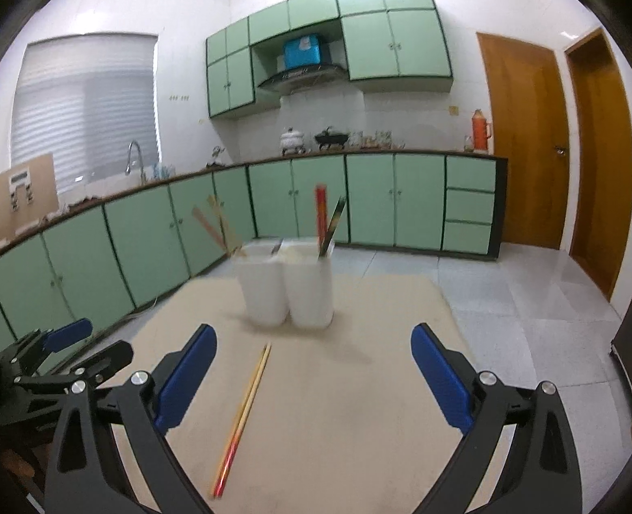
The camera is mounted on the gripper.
> Which one is farther, camera-wise: the spot at pixel (252, 396) or the spot at pixel (215, 314)?
The spot at pixel (215, 314) is deeper.
> How far would I have to move to get from the spot at pixel (339, 46) to the spot at pixel (411, 202) in a straight line?
My estimate is 1.70 metres.
> How far apart are the spot at pixel (215, 314) and the spot at pixel (252, 396) in real space, point to point?
Close to 0.22 metres.
